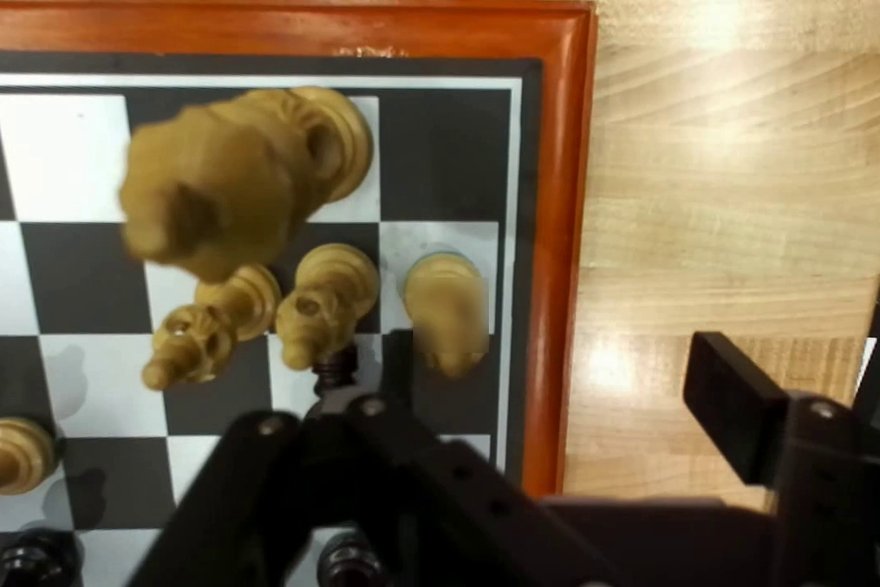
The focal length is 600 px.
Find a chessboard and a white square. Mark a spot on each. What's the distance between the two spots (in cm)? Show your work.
Chessboard: pixel (46, 308), depth ~ 20.9 cm
White square: pixel (64, 131), depth ~ 19.2 cm
Gap across the image ~ 6.0 cm
Depth gap = 20.9 - 19.2 = 1.7 cm
Distance = sqrt(gap across the image**2 + depth gap**2) = sqrt(6.0**2 + 1.7**2) = 6.2 cm
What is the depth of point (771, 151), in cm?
21.8
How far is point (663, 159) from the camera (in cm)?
21.8
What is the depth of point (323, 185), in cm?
13.5
